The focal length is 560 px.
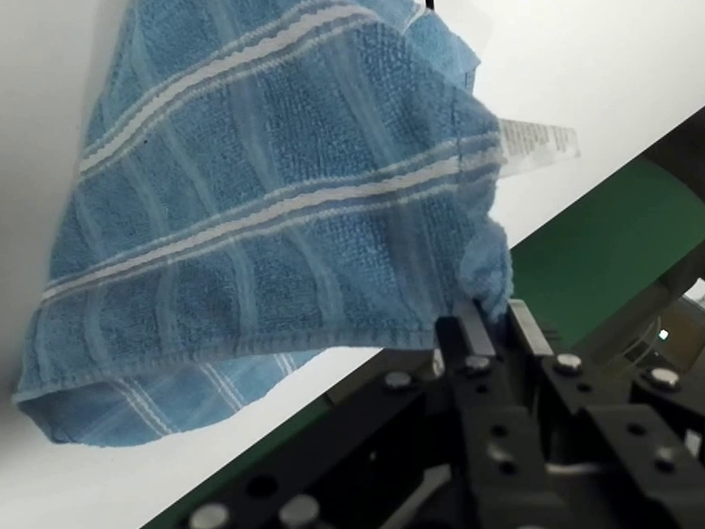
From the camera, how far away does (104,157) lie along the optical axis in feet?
0.956

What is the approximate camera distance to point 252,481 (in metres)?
0.091

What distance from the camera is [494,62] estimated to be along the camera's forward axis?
447mm

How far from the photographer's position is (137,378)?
0.432 meters

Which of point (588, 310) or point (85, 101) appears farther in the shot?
point (588, 310)

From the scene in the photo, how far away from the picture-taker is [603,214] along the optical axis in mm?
1126

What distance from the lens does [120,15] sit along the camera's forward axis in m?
0.277

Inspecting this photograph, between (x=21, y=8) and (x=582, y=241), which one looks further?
(x=582, y=241)

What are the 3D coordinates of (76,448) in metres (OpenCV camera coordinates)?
(-0.218, 0.146, 0.451)

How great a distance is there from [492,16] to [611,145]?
317 millimetres

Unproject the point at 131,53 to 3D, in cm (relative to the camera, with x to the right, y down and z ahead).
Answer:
(-10.2, -9.8, 26.5)

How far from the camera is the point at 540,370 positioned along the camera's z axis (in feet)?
0.408

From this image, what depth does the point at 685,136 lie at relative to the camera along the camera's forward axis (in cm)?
118.9

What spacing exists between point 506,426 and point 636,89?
0.627m

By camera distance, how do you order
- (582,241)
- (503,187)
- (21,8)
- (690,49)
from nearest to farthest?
(21,8) → (503,187) → (690,49) → (582,241)

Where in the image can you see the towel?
(275, 197)

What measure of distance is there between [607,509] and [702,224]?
3.915 ft

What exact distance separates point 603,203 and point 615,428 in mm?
1160
